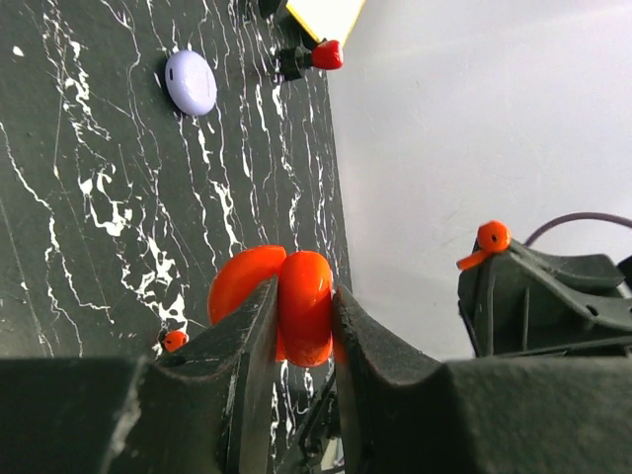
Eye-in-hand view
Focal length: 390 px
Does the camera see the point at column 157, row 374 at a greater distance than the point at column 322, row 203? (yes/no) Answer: No.
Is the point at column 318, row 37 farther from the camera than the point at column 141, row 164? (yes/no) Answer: Yes.
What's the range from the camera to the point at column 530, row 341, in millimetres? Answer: 237 millimetres.
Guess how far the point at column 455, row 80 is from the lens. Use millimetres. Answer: 659 millimetres.
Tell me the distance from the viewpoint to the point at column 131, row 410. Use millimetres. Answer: 36 millimetres.
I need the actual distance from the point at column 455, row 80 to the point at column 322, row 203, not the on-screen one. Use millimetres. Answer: 315 millimetres.
